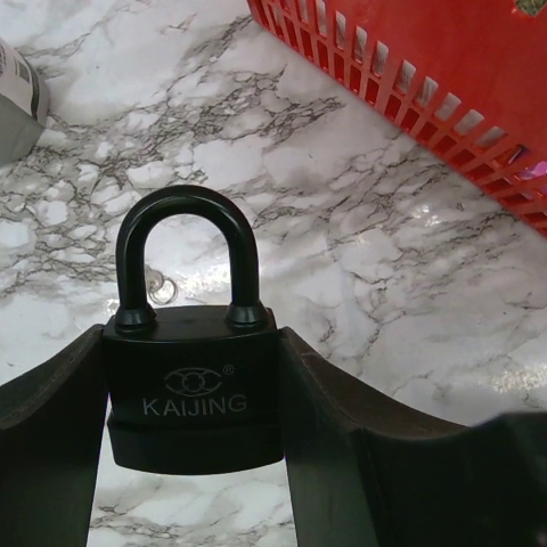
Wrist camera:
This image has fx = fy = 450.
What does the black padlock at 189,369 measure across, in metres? 0.051 m
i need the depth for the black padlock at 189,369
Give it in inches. 5.0 in
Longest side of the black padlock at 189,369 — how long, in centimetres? 8.5 cm
